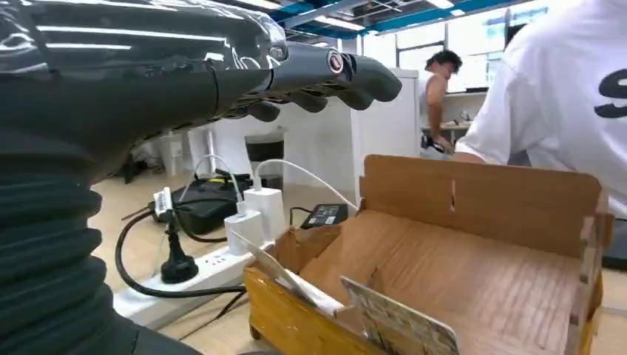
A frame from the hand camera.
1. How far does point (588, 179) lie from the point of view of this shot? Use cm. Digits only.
22.7
